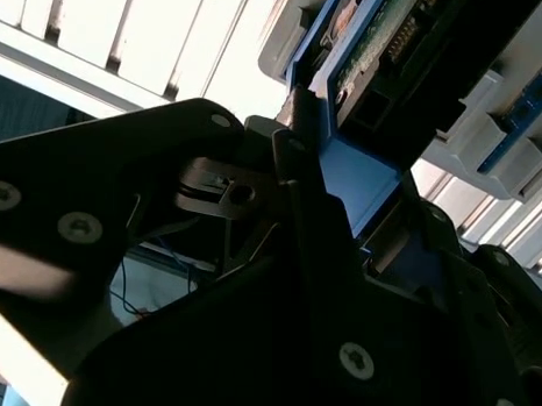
what depth is the spot at x=6, y=91 at -> 1.200m
Depth comparison between the spot at x=197, y=398 and the spot at x=209, y=107: which is farther? -> the spot at x=209, y=107
How much distance separates the camera from the spot at x=426, y=0? -> 0.102m
Could you work out the distance between the spot at x=6, y=91 and the spot at x=414, y=93? -> 1.323m
